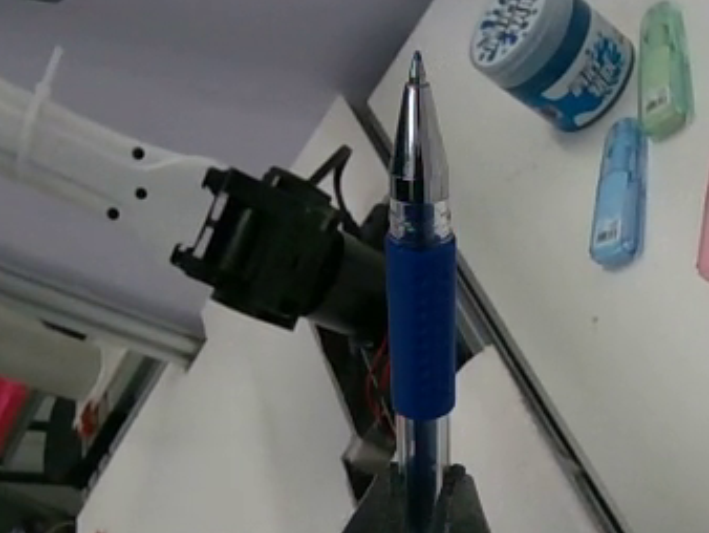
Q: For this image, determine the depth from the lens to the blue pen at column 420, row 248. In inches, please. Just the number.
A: 4.5
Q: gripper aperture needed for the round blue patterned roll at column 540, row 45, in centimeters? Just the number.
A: 6.0
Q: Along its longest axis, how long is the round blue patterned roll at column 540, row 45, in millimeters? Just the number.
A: 91
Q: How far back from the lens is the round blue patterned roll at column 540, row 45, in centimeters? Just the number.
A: 43.4
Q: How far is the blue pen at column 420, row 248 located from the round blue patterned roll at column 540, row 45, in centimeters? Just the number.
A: 36.0
